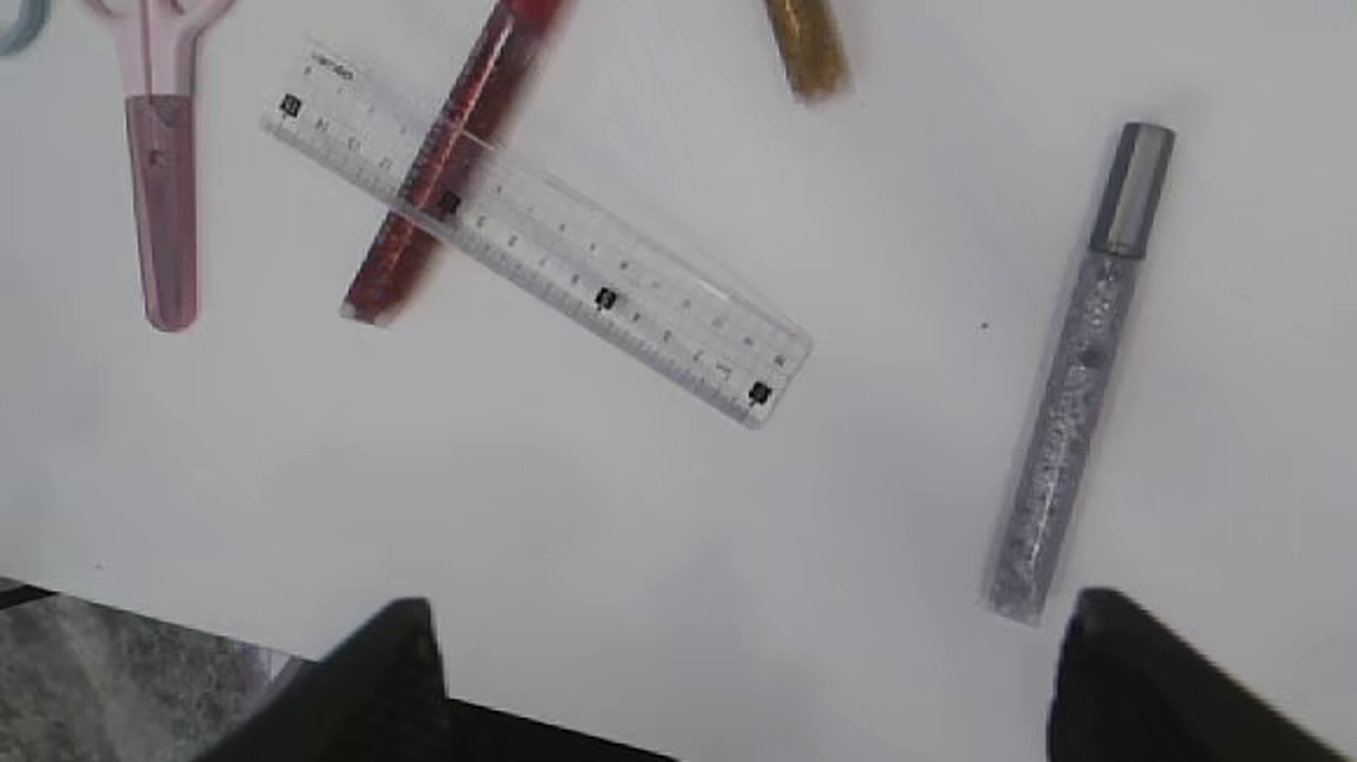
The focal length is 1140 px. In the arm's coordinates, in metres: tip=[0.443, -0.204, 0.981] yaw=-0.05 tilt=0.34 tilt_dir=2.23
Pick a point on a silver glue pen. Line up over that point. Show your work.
Silver glue pen: at (1077, 375)
Going straight down, the gripper lands at: (889, 357)
Error right in the image ≈ 0.047 m
Error up in the image ≈ -0.002 m
Image right, in the arm's axes = (cos(yaw), sin(yaw)) = (cos(-0.05), sin(-0.05)) = (0.999, -0.050)
Image up, in the arm's axes = (-sin(yaw), cos(yaw)) = (0.050, 0.999)
Move = error right * image right + error up * image up = 0.047 * (0.999, -0.050) + (-0.002) * (0.050, 0.999) = (0.047, -0.004) m
Goal = tip + move = (0.443, -0.204) + (0.047, -0.004) = (0.490, -0.208) m
Distance to move = sqrt(0.047^2 + (-0.004)^2) = 0.047 m
Lined up before the move (within 0.02 m)? 0.047 >= 0.02, so no
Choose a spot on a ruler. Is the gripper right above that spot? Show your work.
Ruler: at (534, 232)
Going straight down, the gripper lands at: (889, 357)
Error right in the image ≈ -0.098 m
Error up in the image ≈ 0.032 m
Image right, in the arm's axes = (cos(yaw), sin(yaw)) = (cos(-0.05), sin(-0.05)) = (0.999, -0.050)
Image up, in the arm's axes = (-sin(yaw), cos(yaw)) = (0.050, 0.999)
Move = error right * image right + error up * image up = -0.098 * (0.999, -0.050) + 0.032 * (0.050, 0.999) = (-0.096, 0.037) m
Goal = tip + move = (0.443, -0.204) + (-0.096, 0.037) = (0.347, -0.167) m
Distance to move = sqrt((-0.096)^2 + 0.037^2) = 0.103 m
Lined up (within 0.02 m)? 0.103 >= 0.02, so no
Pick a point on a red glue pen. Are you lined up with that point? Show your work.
Red glue pen: at (464, 104)
Going straight down, the gripper lands at: (889, 357)
Error right in the image ≈ -0.116 m
Error up in the image ≈ 0.067 m
Image right, in the arm's axes = (cos(yaw), sin(yaw)) = (cos(-0.05), sin(-0.05)) = (0.999, -0.050)
Image up, in the arm's axes = (-sin(yaw), cos(yaw)) = (0.050, 0.999)
Move = error right * image right + error up * image up = -0.116 * (0.999, -0.050) + 0.067 * (0.050, 0.999) = (-0.113, 0.073) m
Goal = tip + move = (0.443, -0.204) + (-0.113, 0.073) = (0.330, -0.131) m
Distance to move = sqrt((-0.113)^2 + 0.073^2) = 0.135 m
Lined up (within 0.02 m)? 0.135 >= 0.02, so no
